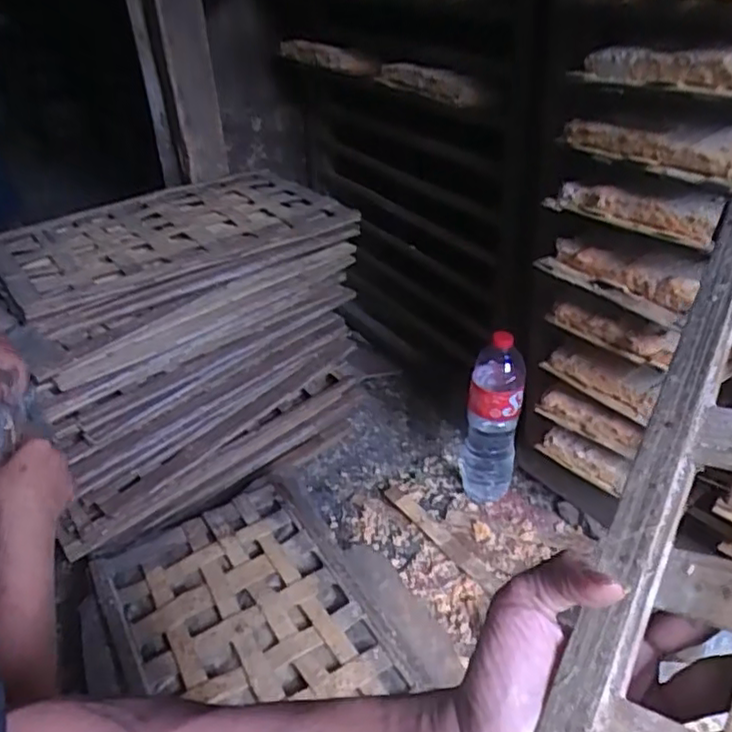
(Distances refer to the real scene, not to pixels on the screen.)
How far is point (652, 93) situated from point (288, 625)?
2.561 feet

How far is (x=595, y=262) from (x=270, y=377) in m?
0.611

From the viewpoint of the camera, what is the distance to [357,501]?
3.761 feet

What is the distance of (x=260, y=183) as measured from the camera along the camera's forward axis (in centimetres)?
137.1

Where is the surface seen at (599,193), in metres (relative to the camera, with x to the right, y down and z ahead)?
(0.268, -0.198, 0.739)

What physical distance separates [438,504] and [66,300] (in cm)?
67.8

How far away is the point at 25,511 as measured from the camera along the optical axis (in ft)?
1.947

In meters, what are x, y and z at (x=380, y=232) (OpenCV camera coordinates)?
(0.034, -0.315, 1.522)

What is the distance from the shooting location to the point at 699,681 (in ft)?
0.860

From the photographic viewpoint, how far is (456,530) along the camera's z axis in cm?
108.2

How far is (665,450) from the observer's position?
0.308m

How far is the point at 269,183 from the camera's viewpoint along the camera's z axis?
4.447ft

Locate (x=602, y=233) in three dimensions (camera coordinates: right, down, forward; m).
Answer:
(0.290, -0.163, 0.791)

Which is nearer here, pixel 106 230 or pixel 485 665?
pixel 485 665

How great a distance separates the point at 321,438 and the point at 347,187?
2.511 ft

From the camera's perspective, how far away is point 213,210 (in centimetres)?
124.5

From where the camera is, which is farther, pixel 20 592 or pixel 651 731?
pixel 20 592

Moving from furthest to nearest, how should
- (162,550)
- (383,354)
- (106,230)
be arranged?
(383,354), (106,230), (162,550)

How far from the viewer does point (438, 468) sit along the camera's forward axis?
1.197m

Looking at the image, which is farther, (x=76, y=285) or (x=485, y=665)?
(x=76, y=285)

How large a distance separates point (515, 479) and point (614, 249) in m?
0.496

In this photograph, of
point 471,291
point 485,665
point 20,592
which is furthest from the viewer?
point 471,291

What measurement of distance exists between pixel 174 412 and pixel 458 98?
2.196ft
